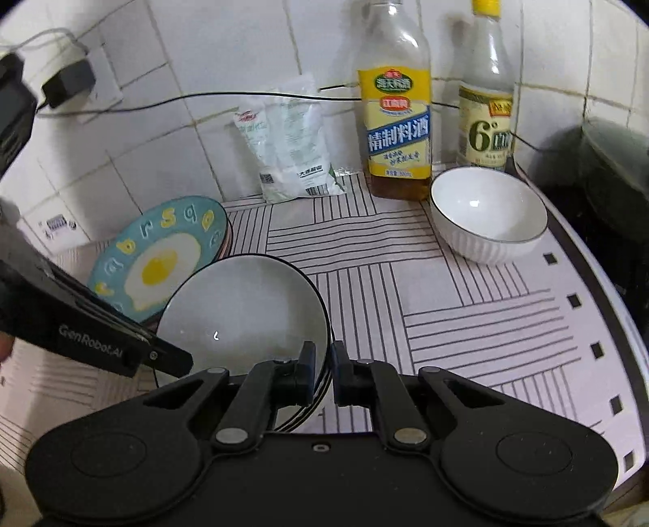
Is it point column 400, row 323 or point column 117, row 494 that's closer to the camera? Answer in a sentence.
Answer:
I'd say point column 117, row 494.
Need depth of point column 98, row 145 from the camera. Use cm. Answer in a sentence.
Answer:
The depth is 31.9 centimetres.
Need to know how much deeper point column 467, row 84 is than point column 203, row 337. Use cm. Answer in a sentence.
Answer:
Depth difference is 5.9 centimetres.
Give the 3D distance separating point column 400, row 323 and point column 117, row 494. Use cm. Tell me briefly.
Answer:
Roughly 23.3 centimetres in a straight line.
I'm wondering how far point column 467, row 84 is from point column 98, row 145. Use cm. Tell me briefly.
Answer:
Somewhere around 49.4 centimetres.
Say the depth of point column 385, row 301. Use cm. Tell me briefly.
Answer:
Around 25.9 centimetres.
